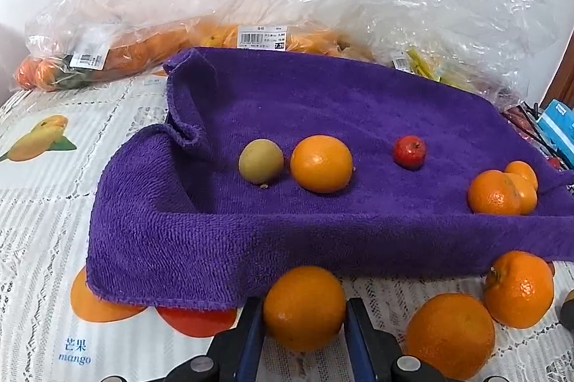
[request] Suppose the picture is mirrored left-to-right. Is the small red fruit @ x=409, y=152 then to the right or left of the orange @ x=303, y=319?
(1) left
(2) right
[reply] 1
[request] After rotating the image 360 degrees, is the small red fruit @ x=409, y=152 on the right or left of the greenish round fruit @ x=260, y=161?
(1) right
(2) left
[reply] 1
